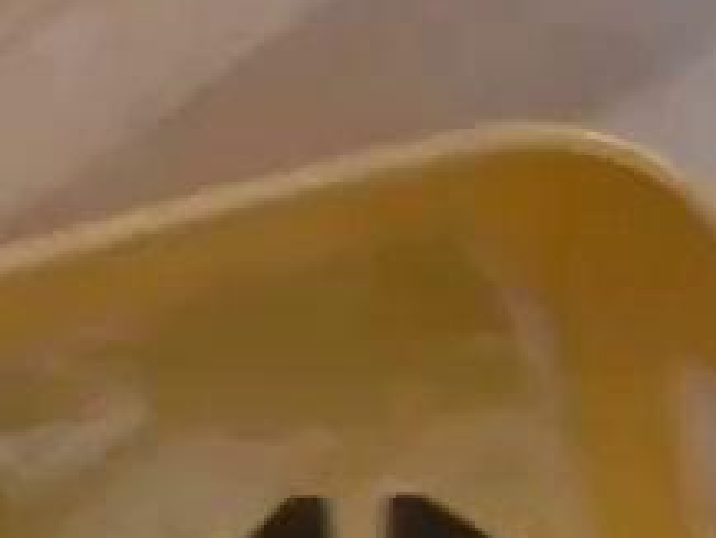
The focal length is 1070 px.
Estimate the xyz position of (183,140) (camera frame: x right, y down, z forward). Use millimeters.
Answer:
(-28, -20, 167)

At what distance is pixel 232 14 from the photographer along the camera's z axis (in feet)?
0.544

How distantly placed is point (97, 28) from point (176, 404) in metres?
0.059

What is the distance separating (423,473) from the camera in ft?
0.570

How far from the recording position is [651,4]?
17.2cm

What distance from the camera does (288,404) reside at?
0.169 metres

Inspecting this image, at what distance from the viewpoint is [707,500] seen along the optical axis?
0.173m

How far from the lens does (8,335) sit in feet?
0.532

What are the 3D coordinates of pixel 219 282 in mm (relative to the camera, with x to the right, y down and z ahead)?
(-22, 2, 166)

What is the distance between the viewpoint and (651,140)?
17.5cm

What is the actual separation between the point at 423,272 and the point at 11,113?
0.225ft

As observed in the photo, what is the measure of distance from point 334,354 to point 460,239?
0.087 feet

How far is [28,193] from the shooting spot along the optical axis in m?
0.166

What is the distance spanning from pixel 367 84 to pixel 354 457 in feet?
0.193

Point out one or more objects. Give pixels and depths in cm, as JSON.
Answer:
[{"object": "yellow tray", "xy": [37, 457], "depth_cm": 16.5}]
